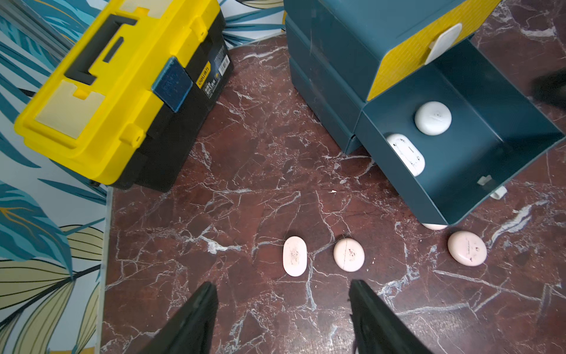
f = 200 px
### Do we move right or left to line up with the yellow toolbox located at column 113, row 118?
From what I can see, left.

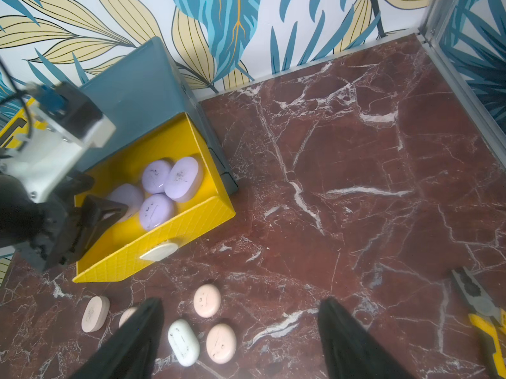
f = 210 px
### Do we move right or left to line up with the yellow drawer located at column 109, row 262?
From what I can see, left.

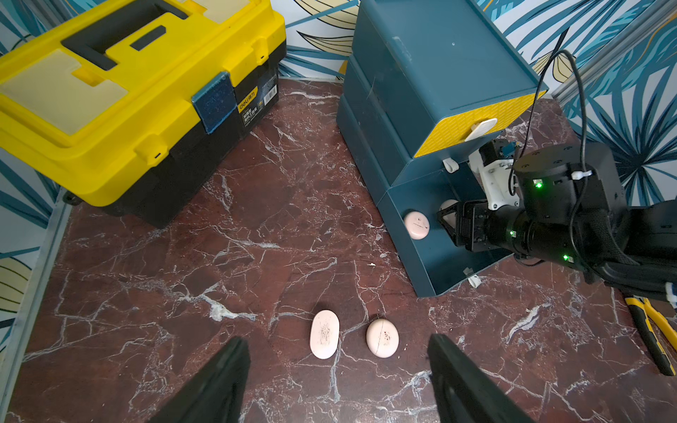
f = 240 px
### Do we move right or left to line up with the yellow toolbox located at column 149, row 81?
From what I can see, left.

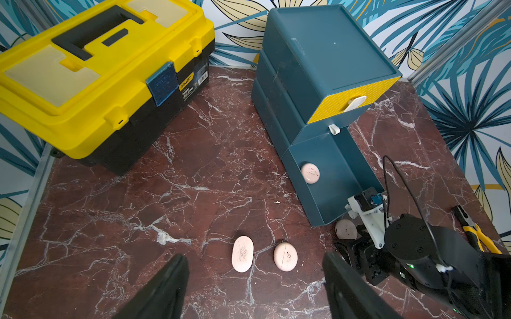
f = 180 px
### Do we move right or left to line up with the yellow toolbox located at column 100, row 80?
From what I can see, left.

